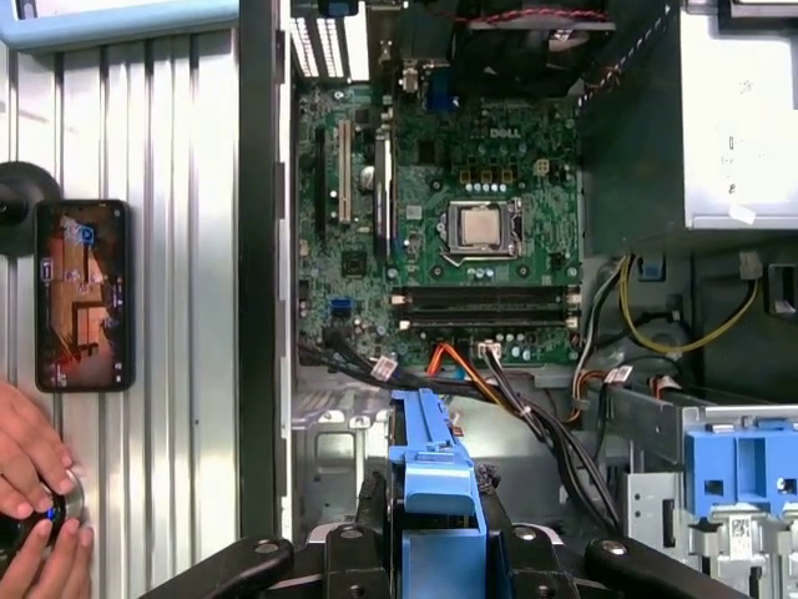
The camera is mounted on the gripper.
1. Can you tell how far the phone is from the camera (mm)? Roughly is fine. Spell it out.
four hundred nineteen millimetres
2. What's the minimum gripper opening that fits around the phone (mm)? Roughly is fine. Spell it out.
eighty millimetres
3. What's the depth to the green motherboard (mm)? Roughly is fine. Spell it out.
four hundred twenty-three millimetres
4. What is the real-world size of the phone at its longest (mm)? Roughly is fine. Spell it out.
one hundred sixty-three millimetres
